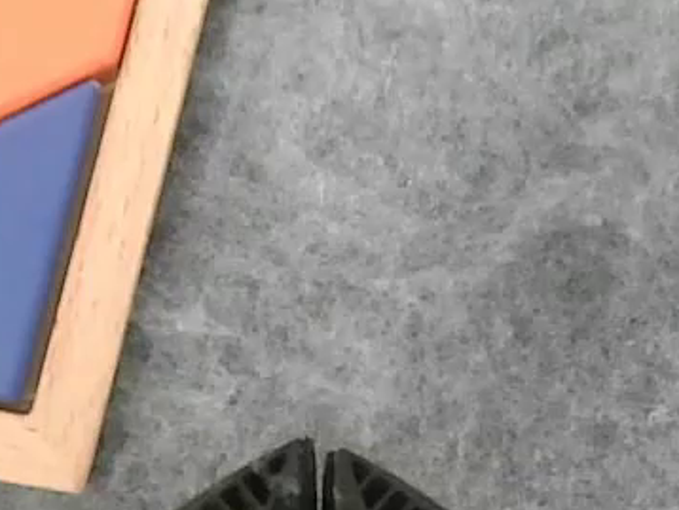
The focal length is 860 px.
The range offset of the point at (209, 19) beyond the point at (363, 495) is 2.9 cm.
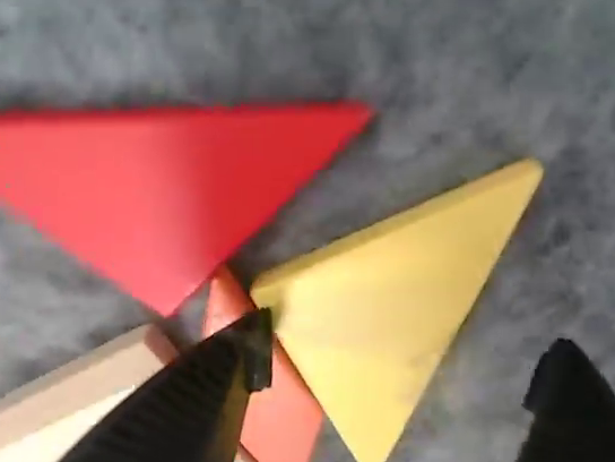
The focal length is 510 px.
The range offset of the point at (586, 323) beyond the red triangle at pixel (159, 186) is 2.4 cm.
